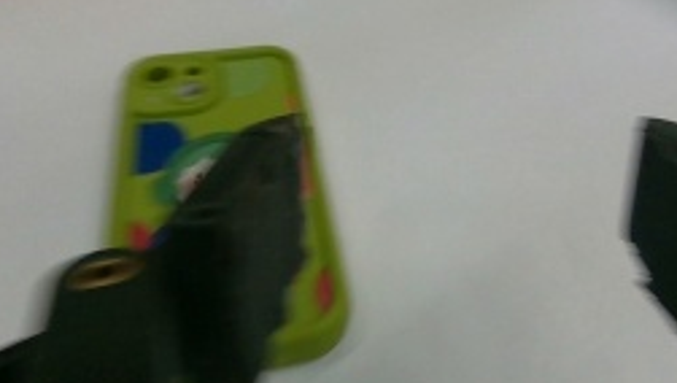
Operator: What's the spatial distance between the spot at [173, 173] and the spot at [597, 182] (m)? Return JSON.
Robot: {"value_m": 0.167}
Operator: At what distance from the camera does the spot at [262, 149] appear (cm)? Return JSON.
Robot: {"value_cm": 9.0}
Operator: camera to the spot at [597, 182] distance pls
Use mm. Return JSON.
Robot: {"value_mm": 232}
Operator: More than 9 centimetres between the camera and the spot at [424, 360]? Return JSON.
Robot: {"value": true}
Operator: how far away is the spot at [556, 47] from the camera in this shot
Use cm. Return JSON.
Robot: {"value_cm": 29.3}
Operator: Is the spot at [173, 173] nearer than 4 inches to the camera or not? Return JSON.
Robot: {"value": false}
